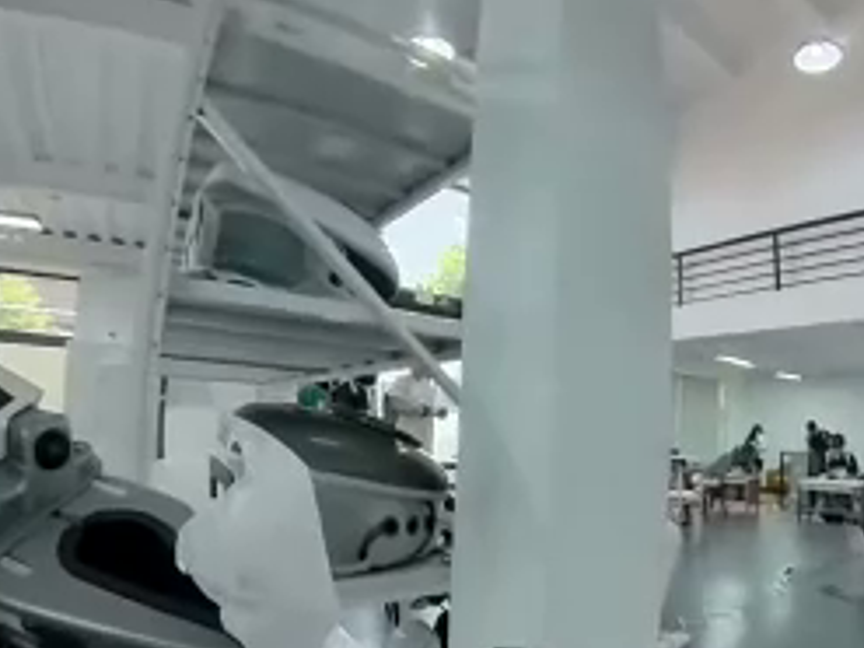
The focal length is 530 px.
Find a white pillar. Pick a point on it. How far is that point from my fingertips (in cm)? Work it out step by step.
Where the fingertips would meet: pixel (466, 646), depth ≈ 10.7 cm
White pillar: pixel (564, 422), depth ≈ 70.3 cm
Ahead = object depth - fingertip depth = 70.3 - 10.7 = 59.6 cm
Right of the fingertips ≈ 9.6 cm
Down from the fingertips ≈ -2.0 cm
Total distance = √(ahead² + right² + down²) = √(59.6² + 9.6² + (-2.0)²) = 60.4 cm
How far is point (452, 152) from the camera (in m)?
1.234
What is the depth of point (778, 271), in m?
5.906
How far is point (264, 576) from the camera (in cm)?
16.0
